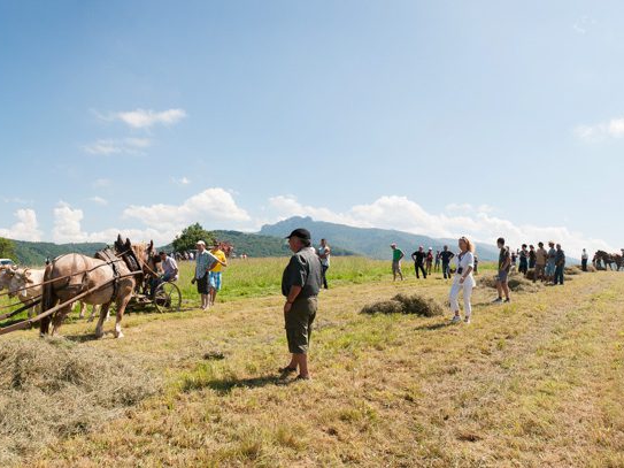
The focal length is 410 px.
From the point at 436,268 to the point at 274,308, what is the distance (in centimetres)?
2179

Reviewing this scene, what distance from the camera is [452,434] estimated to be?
422 centimetres

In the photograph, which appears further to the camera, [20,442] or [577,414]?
[577,414]

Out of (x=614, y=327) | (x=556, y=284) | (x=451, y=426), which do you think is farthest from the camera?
(x=556, y=284)

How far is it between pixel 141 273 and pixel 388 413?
22.7ft

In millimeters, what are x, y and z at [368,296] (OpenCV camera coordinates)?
(2047, 2341, 15384)

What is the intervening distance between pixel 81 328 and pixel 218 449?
793 cm

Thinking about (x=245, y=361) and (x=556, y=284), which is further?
(x=556, y=284)

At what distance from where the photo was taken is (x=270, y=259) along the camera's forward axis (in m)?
29.7

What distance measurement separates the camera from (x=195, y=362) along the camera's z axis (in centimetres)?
651

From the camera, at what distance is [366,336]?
26.4 feet

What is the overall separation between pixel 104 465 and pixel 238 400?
1710 millimetres

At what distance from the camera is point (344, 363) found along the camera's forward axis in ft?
21.0

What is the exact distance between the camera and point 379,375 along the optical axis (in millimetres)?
5933

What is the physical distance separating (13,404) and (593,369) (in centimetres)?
758

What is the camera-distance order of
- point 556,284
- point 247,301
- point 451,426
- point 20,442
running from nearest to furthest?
1. point 20,442
2. point 451,426
3. point 247,301
4. point 556,284

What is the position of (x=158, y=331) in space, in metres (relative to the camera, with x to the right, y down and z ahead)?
(-3.64, 2.31, 9.29)

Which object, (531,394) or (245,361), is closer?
(531,394)

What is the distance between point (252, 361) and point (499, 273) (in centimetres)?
945

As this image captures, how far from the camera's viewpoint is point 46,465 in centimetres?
338

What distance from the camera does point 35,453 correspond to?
356 centimetres

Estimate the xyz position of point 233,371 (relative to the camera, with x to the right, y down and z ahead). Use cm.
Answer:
(-118, 206, 596)

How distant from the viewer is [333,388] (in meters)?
5.42
